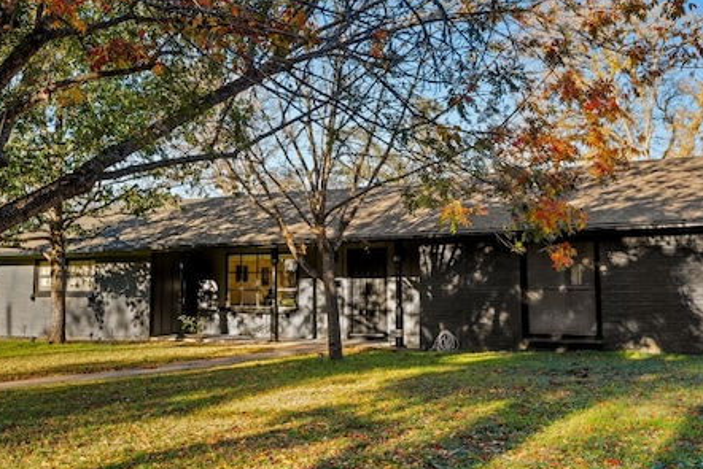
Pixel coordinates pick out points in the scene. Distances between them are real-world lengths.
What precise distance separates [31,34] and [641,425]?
22.1ft

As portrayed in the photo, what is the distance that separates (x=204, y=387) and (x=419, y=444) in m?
4.80

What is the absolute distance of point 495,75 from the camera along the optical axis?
6.29m

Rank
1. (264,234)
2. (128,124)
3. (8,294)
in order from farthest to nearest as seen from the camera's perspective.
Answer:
1. (8,294)
2. (264,234)
3. (128,124)

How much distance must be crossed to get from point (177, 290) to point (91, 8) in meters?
12.6

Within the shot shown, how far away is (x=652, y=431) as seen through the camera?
267 inches

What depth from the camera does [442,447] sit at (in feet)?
20.4

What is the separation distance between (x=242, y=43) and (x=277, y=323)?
1299 cm

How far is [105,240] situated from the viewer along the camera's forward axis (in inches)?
823

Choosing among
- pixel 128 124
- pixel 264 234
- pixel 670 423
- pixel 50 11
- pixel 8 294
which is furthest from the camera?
pixel 8 294

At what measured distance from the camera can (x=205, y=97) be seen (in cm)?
706

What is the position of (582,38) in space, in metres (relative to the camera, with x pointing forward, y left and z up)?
(7.05, -2.21, 1.87)

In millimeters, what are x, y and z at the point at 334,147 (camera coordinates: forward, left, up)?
(13076, 306, 1576)

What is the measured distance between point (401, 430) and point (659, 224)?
8655 mm

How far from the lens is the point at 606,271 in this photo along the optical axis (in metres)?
14.6

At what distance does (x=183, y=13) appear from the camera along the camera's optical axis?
19.9 ft

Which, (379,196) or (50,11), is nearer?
(50,11)

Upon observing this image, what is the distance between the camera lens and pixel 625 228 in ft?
45.5

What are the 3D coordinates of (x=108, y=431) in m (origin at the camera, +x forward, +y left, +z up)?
(7.12, 2.38, -1.93)

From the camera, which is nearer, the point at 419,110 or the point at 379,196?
the point at 419,110

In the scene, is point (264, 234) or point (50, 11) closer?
point (50, 11)

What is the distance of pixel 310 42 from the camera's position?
5347 mm

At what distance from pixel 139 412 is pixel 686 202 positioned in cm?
1104
